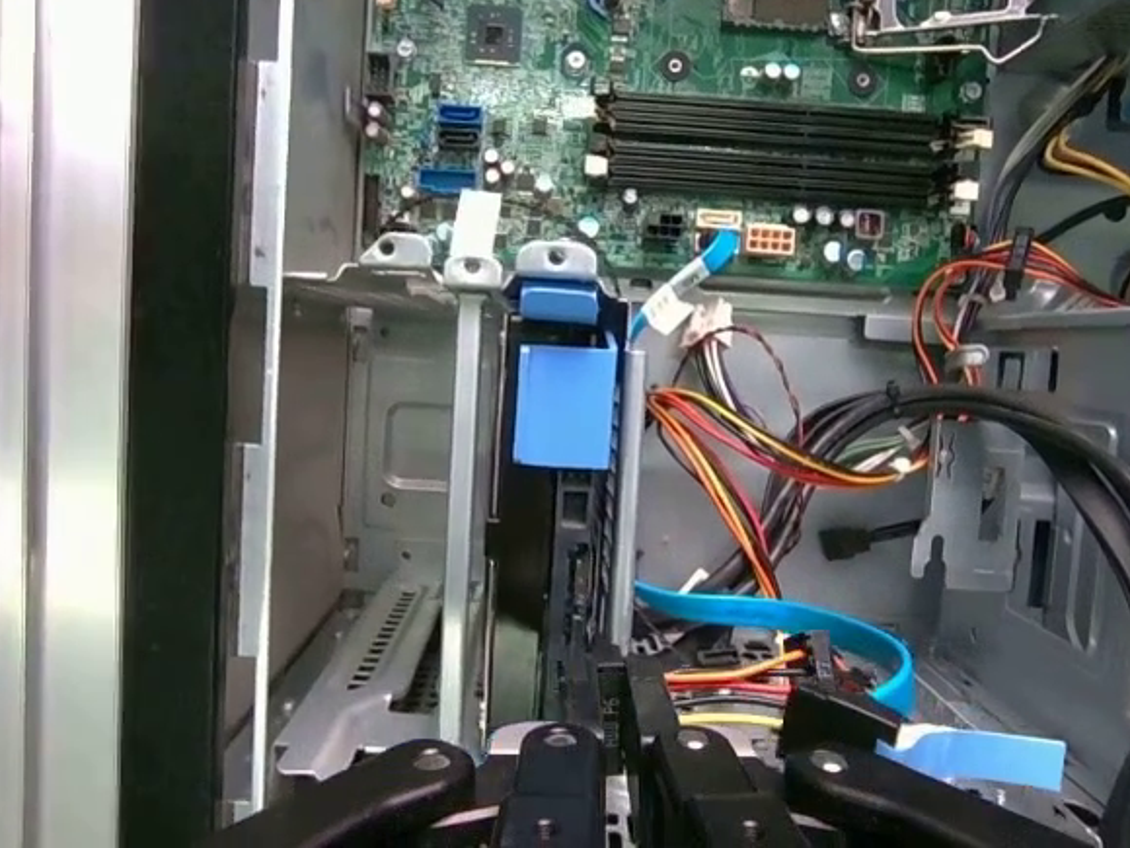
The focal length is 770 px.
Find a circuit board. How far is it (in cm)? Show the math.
Pixel: (511, 20)
Opposite edges: (367, 74), (982, 106)
Size in pixels = √((982 - 367)² + (106 - 74)²) = 616 px
True size ≈ 24.2 cm
Depth = focal length · true size / size in pixels = 770 · 24.2 / 616 = 30.2 cm
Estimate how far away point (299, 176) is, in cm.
23.7
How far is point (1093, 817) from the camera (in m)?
0.208
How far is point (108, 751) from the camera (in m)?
0.330
